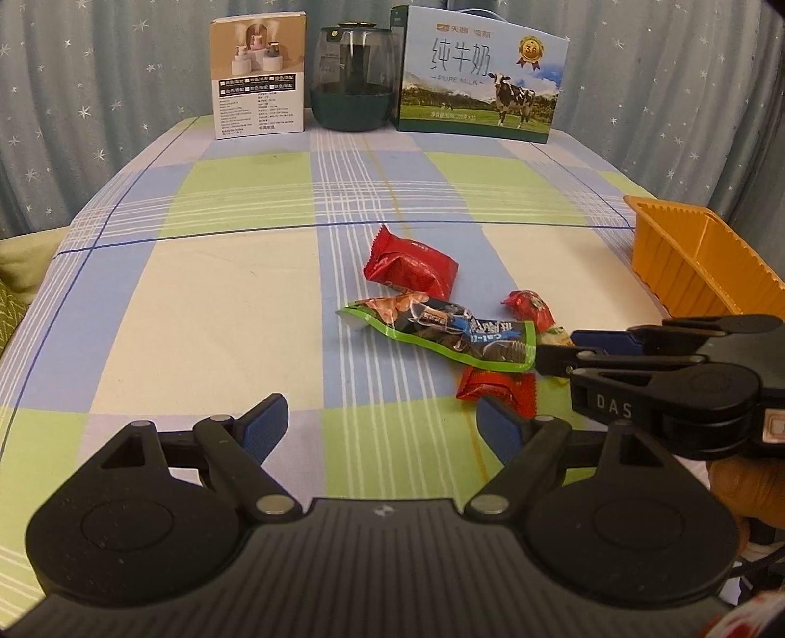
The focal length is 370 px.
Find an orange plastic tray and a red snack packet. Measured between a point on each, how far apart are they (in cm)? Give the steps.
Orange plastic tray: pixel (693, 262), depth ≈ 21.2 cm
Red snack packet: pixel (405, 264), depth ≈ 23.2 cm
Offset in the image plane ≈ 23.4 cm
Depth offset = 23.2 − 21.2 = 2.0 cm
Total distance = √(offset in the image plane² + depth offset²) = √(23.4² + 2.0²) = 23.5 cm
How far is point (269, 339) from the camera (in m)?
0.215
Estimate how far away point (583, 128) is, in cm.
73.2
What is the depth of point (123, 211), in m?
0.307
